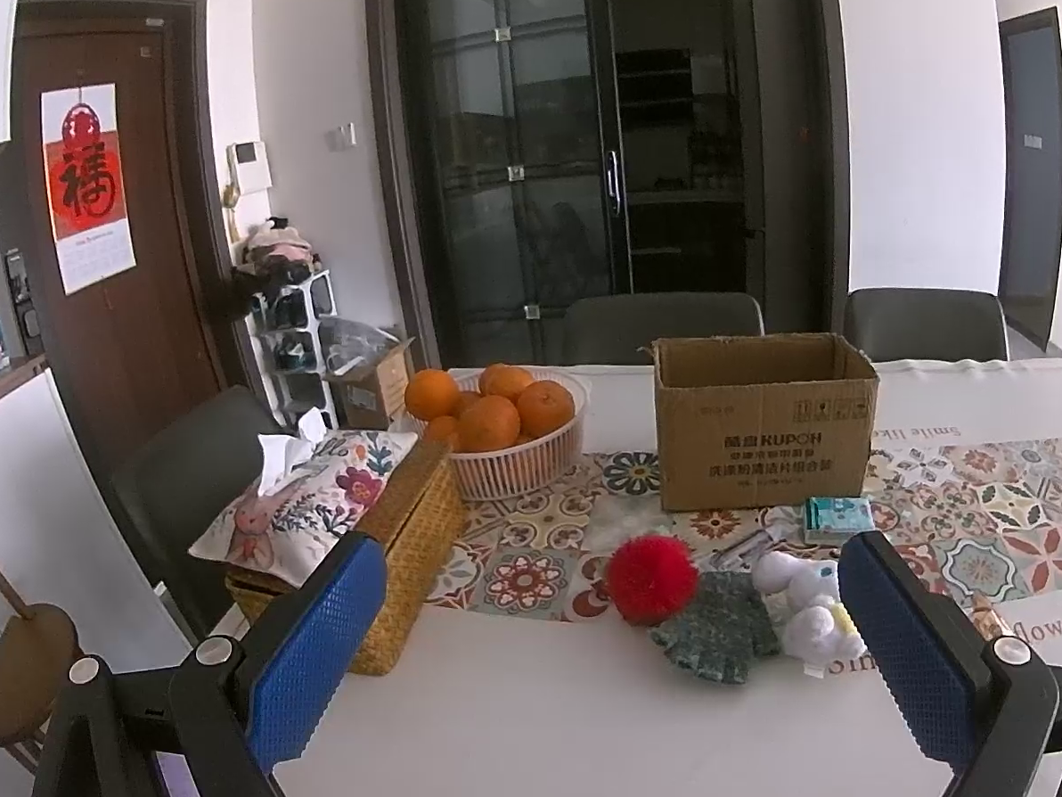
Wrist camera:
The white plush toy lands on which side, right or left, if the image is flipped side-to-side?
left
If this image were shown on a transparent display and viewed from its back, is the teal tissue pack to the left or right of the red pompom?
left
Rotate the picture 90 degrees clockwise: which edge, bottom or top, is the teal tissue pack now closer to?
bottom
Which of the open cardboard box near (762,421) or the red pompom would leave less free room in a box after being packed?
the open cardboard box
The left gripper takes the open cardboard box near (762,421) and the right gripper takes the red pompom, both held across their width. Which gripper is opened further, left arm or right arm?
left arm
